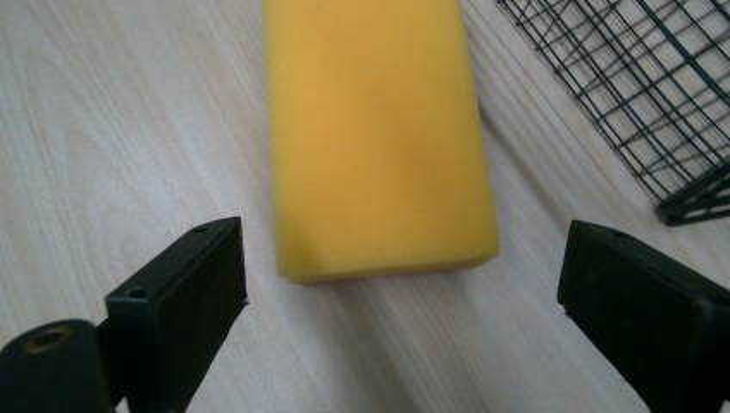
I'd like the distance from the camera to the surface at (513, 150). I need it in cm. 15.1 cm from the camera.
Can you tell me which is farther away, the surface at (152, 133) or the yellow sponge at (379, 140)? The farther one is the surface at (152, 133).
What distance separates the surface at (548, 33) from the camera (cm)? That's 16.0 cm.
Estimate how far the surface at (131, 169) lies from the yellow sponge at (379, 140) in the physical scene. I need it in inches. Just about 4.1 in.
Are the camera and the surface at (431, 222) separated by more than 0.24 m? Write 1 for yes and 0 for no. 0
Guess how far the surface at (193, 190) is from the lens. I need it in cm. Maybe 14.9 cm.
